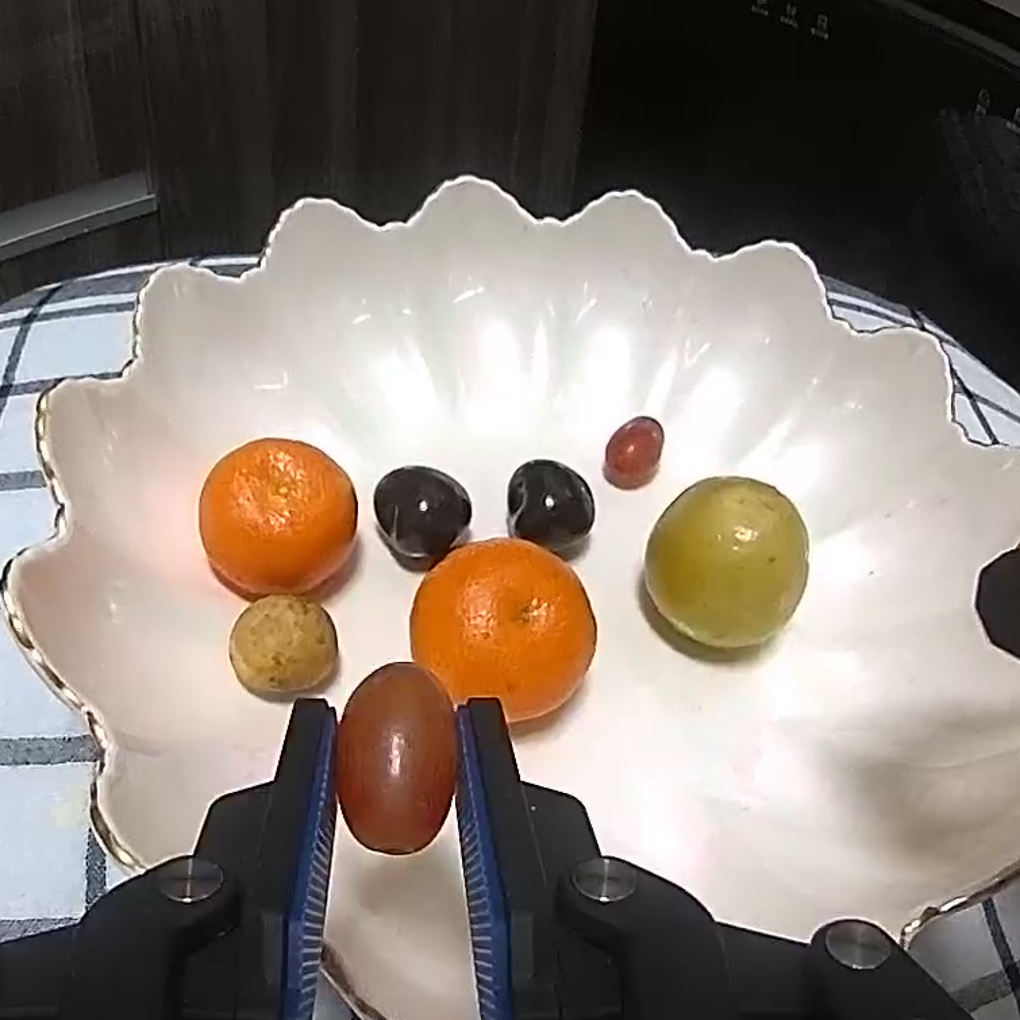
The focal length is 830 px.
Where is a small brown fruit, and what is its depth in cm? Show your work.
Position in the image: (283, 641)
Edge pixels: (228, 647), (338, 647)
Size in the image = 338 - 228 = 110 px
Real size: about 2.8 cm
Distance from the camera = focal length * real size / size in the image = 830 * 2.8 / 110 = 21.1 cm
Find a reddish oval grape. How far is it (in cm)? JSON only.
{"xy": [395, 774], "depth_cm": 11.1}
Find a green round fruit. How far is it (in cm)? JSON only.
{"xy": [727, 557], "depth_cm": 20.8}
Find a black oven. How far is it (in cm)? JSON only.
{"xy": [943, 134], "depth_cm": 42.4}
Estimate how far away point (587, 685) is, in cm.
22.3
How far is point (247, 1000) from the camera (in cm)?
6.4
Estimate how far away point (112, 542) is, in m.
0.21
